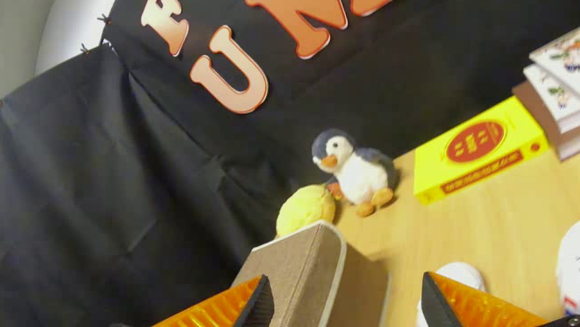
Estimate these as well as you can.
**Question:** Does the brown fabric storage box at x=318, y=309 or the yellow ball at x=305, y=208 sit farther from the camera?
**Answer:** As for the brown fabric storage box at x=318, y=309 and the yellow ball at x=305, y=208, the farther away is the yellow ball.

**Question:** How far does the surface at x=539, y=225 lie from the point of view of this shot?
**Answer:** The distance between the lens and the surface at x=539, y=225 is 10.9 inches.

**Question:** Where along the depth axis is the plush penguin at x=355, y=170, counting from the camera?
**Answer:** The image puts the plush penguin at x=355, y=170 at a depth of 24.6 inches.

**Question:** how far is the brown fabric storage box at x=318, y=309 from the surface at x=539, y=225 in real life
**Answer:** The distance from the surface at x=539, y=225 to the brown fabric storage box at x=318, y=309 is 12.3 inches.

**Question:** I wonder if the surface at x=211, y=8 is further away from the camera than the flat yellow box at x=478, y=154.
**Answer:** yes

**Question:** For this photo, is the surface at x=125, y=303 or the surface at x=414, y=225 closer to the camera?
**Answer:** Of the two, the surface at x=125, y=303 and the surface at x=414, y=225, the one nearest the camera is the surface at x=414, y=225.

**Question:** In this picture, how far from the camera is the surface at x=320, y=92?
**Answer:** From where the picture was taken, the surface at x=320, y=92 is about 33.9 inches away.

